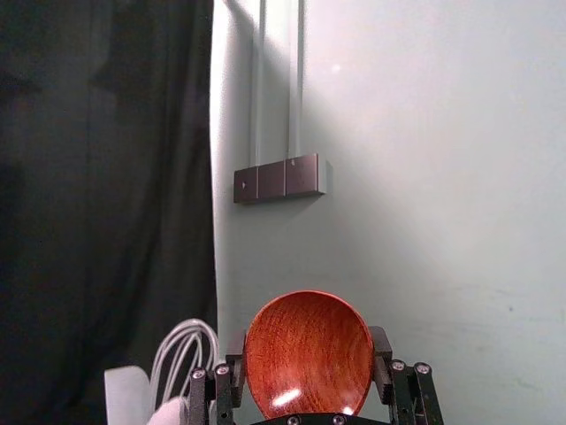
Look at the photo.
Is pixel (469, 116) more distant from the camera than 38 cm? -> yep
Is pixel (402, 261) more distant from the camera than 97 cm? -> nope
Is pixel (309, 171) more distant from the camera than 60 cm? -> yep
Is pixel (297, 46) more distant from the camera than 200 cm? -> nope
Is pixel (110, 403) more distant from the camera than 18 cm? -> yep
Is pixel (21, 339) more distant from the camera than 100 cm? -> nope
